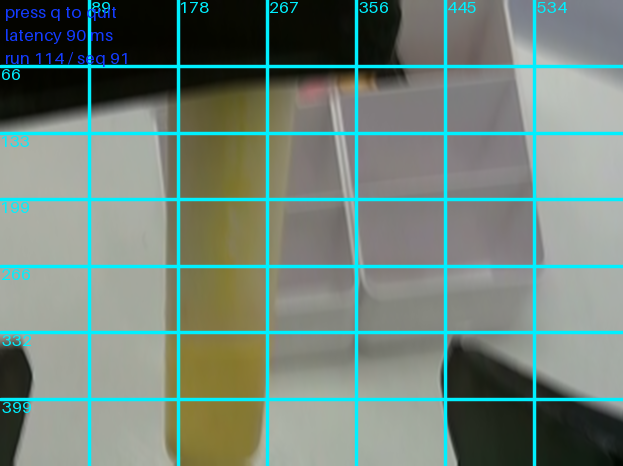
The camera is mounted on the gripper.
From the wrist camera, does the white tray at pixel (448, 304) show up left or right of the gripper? right
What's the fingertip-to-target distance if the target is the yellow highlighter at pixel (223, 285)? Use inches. 0.7 in
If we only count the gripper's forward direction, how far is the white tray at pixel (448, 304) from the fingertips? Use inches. 5.5 in
